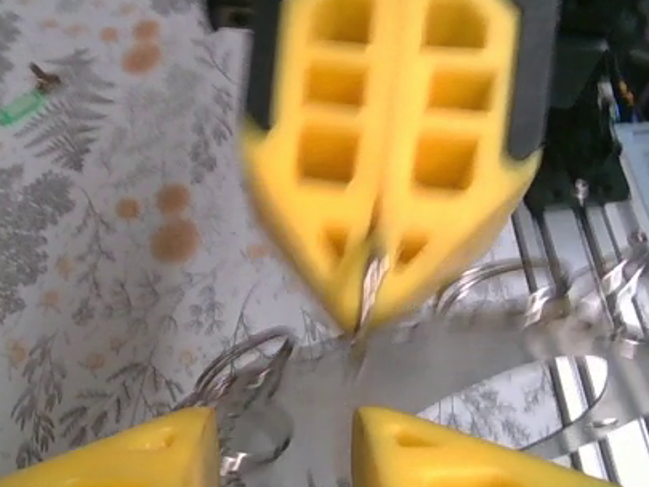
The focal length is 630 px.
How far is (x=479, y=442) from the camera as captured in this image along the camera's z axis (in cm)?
8.0

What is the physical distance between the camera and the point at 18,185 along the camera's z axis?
0.527 metres

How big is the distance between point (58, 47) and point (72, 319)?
31.4 cm

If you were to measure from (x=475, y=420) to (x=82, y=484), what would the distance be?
36.1 cm

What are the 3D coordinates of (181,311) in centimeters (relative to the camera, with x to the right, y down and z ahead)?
(-10.5, 5.0, 45.4)

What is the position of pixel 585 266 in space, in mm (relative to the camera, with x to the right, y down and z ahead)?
(180, 15, 448)

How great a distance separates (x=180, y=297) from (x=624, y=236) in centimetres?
32.0

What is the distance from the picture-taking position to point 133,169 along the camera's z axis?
52.4 centimetres

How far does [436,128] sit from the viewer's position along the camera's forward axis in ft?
0.339

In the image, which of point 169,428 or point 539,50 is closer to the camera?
point 169,428

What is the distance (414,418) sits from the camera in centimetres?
8.7

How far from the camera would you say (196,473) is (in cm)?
7.8

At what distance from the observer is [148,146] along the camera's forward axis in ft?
1.754

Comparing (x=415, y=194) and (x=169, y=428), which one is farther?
(x=415, y=194)

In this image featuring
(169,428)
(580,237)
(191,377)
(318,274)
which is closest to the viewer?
(169,428)

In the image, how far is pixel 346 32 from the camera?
113 mm

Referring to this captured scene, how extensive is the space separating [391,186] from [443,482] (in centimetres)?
4.7

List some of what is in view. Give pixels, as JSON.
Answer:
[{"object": "shiny flat metal keyring", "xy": [476, 375]}]
